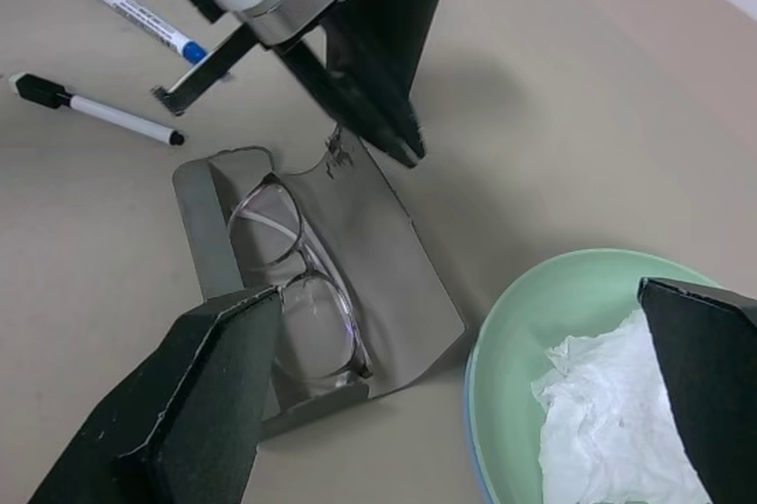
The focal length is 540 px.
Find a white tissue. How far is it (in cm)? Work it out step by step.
Pixel: (612, 448)
Edges: (568, 337), (625, 501)
Apparent span = sqrt((625 - 568)**2 + (501 - 337)**2) = 174 px
Actual span ~ 8.0 cm
Depth = focal length * actual span / apparent span = 540 * 8.0 / 174 = 24.8 cm
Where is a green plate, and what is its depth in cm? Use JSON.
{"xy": [580, 292], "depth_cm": 30.6}
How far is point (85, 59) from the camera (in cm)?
36.1
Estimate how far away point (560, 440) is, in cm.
25.2
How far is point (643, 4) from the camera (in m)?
0.55
